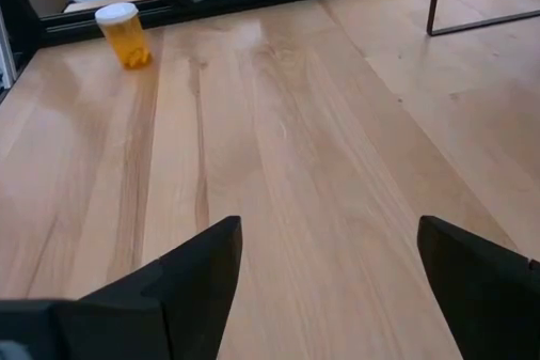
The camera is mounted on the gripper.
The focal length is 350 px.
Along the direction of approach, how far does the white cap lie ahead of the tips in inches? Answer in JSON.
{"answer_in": 13.0}
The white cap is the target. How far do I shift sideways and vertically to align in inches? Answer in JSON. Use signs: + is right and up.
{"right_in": -8.3, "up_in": 3.4}
